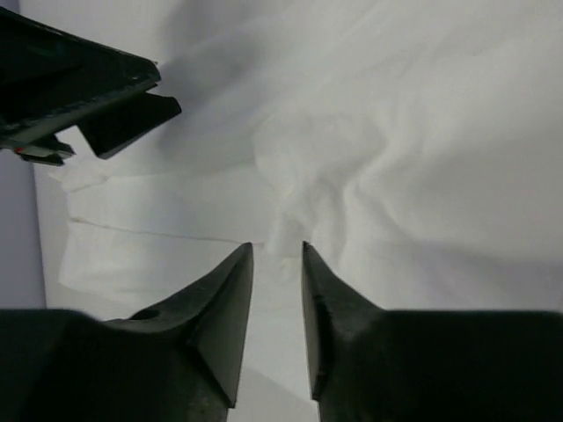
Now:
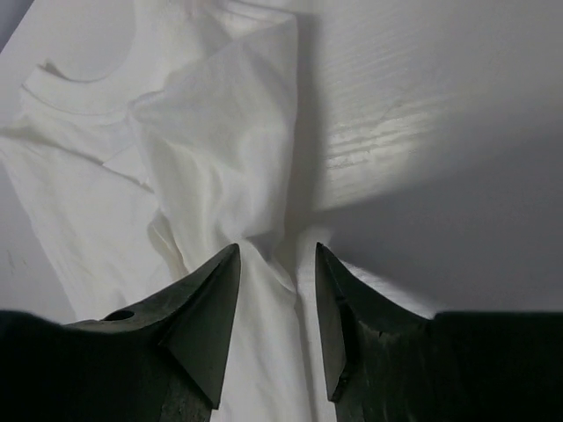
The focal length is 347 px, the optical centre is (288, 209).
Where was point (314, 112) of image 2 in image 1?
out of view
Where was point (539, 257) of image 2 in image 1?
out of view
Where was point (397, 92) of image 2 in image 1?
out of view
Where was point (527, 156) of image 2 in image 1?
out of view
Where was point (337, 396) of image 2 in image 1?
on the gripper
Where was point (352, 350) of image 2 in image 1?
on the gripper
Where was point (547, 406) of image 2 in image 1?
on the gripper
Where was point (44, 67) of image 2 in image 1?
out of view
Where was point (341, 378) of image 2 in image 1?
on the gripper
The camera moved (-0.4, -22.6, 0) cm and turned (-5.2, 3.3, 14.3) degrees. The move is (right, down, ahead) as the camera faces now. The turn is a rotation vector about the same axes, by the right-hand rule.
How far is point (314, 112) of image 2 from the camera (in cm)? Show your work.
Same point in image 1: out of view, so can't triangulate
Depth by eye ≈ 13.2 cm
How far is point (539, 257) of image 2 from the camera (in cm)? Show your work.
Same point in image 1: out of view, so can't triangulate
Depth by eye ≈ 10.4 cm
